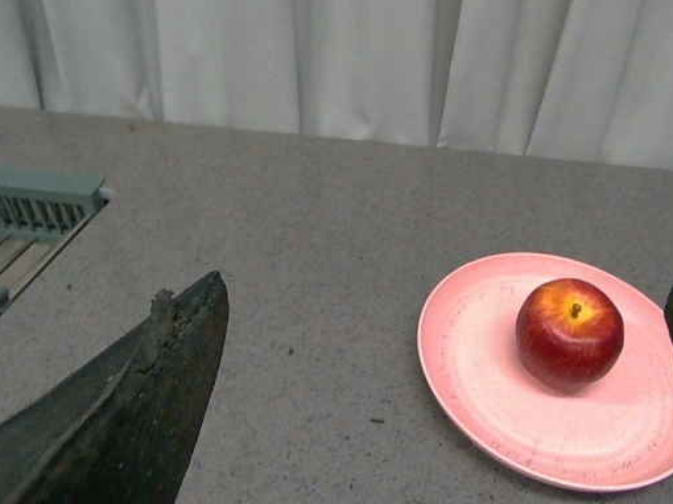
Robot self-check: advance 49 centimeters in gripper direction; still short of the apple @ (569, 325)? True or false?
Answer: false
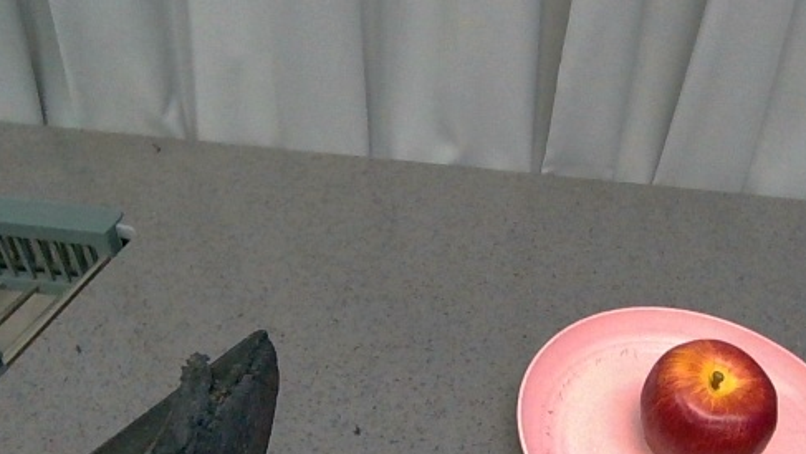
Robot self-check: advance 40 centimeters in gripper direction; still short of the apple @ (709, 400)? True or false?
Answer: false
